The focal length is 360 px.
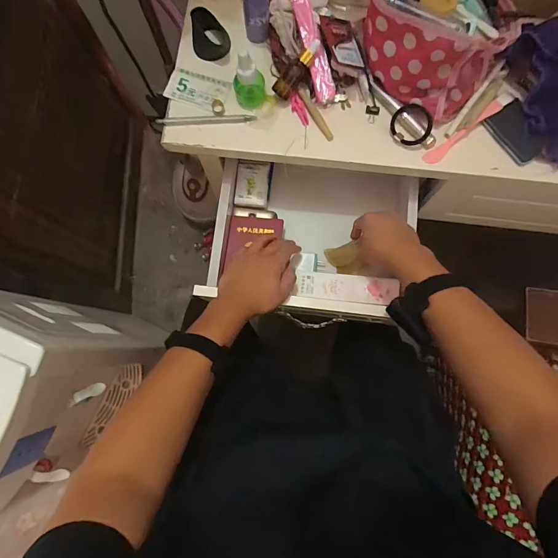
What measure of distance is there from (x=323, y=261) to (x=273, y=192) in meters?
0.15

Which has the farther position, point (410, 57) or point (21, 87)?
point (21, 87)

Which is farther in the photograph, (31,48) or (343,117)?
(31,48)

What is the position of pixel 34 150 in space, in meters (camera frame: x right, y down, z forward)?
(-0.524, -0.274, 0.772)

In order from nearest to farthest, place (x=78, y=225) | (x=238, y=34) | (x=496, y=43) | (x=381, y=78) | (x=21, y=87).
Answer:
(x=496, y=43), (x=381, y=78), (x=238, y=34), (x=21, y=87), (x=78, y=225)

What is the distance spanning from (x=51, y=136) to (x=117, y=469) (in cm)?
80.4

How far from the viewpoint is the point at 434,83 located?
1.528ft

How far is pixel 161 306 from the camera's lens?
121.2cm

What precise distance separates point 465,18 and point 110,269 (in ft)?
3.45

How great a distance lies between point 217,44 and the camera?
0.52m

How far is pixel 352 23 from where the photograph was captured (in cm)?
51.7

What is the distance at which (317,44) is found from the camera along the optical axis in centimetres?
47.9

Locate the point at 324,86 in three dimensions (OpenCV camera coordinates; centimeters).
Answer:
(6.3, -26.6, 49.9)

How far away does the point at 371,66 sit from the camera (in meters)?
0.49

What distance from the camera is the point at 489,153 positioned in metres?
0.50

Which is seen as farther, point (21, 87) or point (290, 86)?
point (21, 87)

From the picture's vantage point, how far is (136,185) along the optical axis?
1288 mm

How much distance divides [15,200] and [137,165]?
0.58m

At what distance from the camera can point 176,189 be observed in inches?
44.97

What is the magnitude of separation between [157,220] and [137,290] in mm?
250

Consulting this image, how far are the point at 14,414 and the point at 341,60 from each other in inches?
23.44

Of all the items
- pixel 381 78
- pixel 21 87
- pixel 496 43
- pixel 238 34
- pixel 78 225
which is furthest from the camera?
pixel 78 225

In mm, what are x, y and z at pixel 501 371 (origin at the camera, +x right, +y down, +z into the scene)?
(210, 87, 340)
